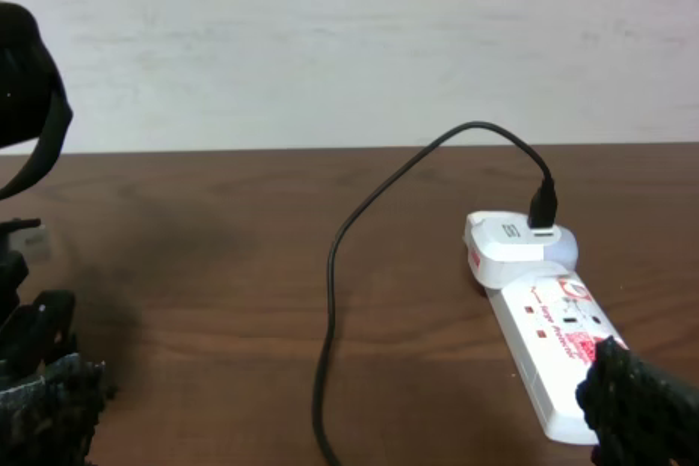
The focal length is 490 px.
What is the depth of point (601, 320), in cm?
29.9
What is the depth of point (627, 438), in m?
0.08
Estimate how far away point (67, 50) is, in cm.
55.4
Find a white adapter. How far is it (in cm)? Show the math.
Location: (554, 323)
Opposite edges: (508, 340), (593, 301)
Size in the image = sqrt((593 - 508)^2 + (340 - 301)^2) = 94 px
Physical size: about 6.1 cm
Distance from the camera = focal length * physical size / size in the image = 490 * 6.1 / 94 = 31.8 cm
